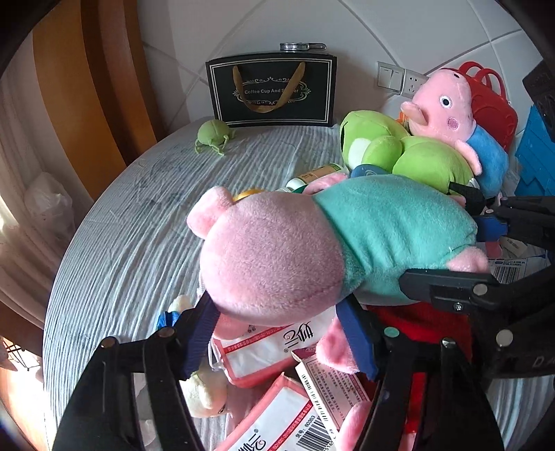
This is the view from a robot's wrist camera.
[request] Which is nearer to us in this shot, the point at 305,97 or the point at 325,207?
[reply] The point at 325,207.
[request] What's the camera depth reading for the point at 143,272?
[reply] 22.8 centimeters.
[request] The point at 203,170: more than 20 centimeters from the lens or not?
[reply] Yes.
